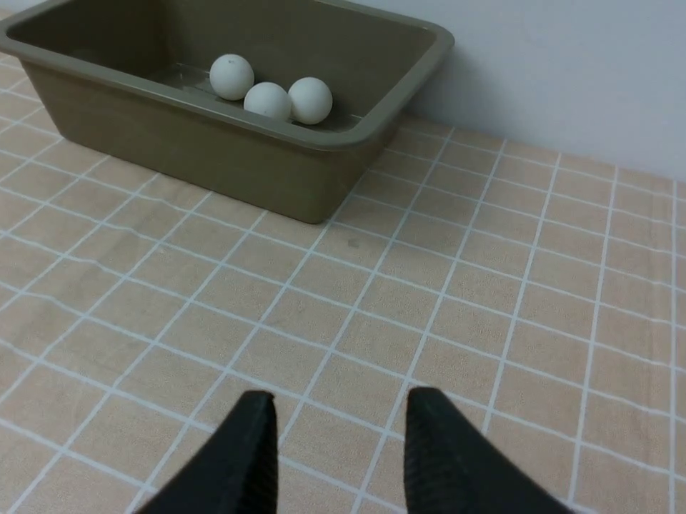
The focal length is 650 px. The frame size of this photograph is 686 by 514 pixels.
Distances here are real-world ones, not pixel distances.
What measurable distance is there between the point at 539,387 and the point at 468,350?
0.05m

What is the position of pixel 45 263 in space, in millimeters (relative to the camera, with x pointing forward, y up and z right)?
(427, -4, -198)

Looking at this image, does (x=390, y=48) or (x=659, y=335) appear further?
(x=390, y=48)

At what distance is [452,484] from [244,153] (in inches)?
15.22

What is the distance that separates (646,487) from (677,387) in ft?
0.26

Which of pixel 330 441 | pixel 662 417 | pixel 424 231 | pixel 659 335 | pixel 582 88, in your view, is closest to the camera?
pixel 330 441

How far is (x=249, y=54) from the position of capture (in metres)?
0.62

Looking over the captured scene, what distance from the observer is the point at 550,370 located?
0.39 metres

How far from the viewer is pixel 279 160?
43.7 centimetres

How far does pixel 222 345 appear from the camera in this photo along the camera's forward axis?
0.39 meters

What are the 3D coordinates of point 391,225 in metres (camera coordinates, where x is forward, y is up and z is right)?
(0.491, 0.024, 0.036)

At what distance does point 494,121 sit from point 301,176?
0.798 ft

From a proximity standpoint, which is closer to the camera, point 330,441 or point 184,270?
point 330,441

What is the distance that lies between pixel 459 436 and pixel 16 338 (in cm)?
34.9

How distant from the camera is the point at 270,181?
0.46 m

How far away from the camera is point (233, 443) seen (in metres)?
0.09

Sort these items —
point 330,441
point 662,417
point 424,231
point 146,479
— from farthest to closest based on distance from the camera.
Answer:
1. point 424,231
2. point 662,417
3. point 330,441
4. point 146,479

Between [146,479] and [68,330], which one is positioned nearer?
[146,479]

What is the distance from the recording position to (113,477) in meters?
0.31

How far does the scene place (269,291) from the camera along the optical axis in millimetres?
424

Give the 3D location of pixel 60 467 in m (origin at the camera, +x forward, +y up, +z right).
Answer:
(0.314, -0.104, -0.139)

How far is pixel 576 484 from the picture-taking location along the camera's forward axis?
0.34 meters

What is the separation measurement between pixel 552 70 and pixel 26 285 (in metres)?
0.44
